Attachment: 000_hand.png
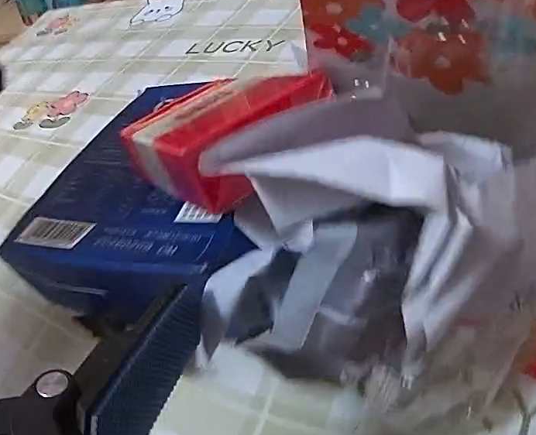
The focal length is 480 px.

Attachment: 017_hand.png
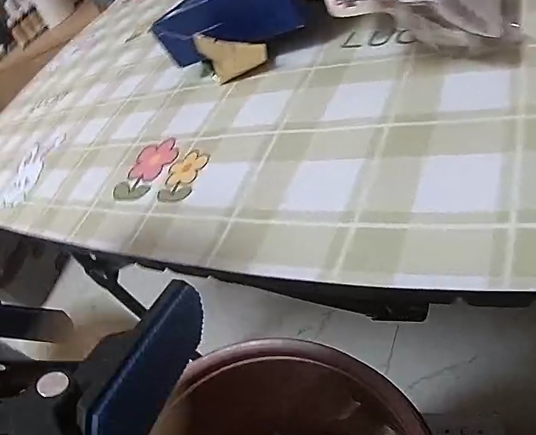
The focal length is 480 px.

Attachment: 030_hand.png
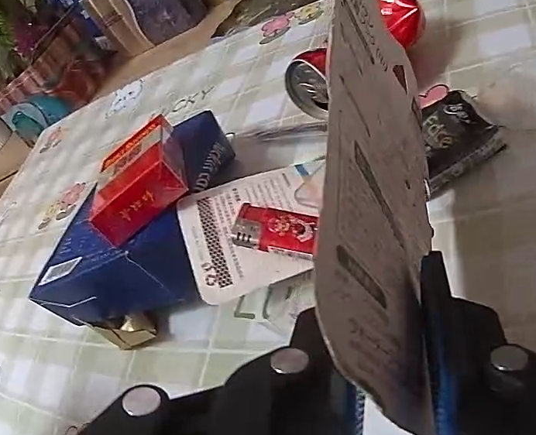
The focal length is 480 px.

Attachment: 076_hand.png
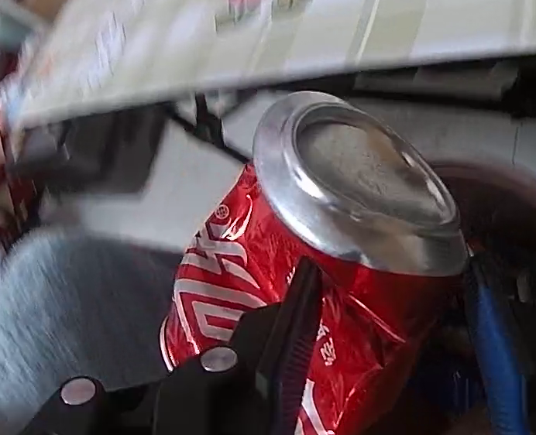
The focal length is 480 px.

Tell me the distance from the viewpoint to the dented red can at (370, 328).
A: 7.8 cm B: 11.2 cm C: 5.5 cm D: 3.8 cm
B
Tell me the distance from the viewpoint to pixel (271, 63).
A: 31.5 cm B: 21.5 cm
B
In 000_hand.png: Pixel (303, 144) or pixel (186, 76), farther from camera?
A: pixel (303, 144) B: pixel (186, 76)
B
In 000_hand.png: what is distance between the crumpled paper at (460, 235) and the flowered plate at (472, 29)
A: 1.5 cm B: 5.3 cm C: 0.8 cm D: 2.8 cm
B
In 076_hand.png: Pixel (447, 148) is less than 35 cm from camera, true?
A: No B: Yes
A
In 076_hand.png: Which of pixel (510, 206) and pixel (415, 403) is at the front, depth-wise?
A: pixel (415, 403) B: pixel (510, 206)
B
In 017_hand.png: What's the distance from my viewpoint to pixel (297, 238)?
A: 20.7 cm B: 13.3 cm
A
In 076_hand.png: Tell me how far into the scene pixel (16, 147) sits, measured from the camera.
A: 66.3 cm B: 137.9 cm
B
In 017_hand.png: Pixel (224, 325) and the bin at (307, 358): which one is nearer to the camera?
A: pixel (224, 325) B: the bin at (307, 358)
B
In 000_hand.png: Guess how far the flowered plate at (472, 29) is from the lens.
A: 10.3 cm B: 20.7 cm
A
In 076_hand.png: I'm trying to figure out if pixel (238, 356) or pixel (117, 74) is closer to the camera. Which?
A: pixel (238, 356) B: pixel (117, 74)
A
